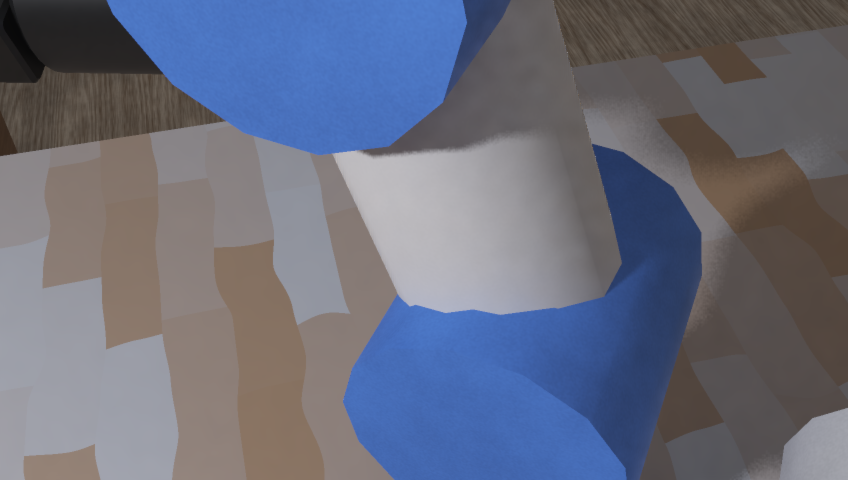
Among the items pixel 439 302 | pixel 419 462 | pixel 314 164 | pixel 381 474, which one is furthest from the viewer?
pixel 314 164

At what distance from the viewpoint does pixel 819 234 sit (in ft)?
1.672

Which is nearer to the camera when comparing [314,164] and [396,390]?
[396,390]

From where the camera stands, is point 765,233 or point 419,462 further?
point 765,233

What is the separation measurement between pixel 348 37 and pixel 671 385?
326 millimetres

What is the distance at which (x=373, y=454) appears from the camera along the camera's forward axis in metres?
0.256

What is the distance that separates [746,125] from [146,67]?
40.9 centimetres

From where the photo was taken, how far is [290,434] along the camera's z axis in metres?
0.421

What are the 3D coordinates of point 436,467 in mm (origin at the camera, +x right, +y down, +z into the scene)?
(3, 61, 246)

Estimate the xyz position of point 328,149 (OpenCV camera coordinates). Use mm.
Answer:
(-19, -18, 180)

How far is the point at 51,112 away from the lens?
76.57 inches

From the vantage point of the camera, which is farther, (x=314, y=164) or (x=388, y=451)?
(x=314, y=164)

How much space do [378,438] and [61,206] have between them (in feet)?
1.153

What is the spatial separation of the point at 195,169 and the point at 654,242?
370 mm

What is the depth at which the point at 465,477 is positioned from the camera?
0.243m

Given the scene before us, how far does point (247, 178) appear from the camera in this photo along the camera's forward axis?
54.6 centimetres

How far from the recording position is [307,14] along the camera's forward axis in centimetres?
15.9

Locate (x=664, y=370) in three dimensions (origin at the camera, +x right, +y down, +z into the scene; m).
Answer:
(0.063, 0.034, 0.240)

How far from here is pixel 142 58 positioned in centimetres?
28.9

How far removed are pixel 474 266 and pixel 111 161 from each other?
408 millimetres

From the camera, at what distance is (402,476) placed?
25.8 centimetres

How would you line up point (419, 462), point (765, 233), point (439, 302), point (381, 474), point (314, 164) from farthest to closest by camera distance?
point (314, 164) > point (765, 233) > point (381, 474) > point (419, 462) > point (439, 302)

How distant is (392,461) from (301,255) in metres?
0.259
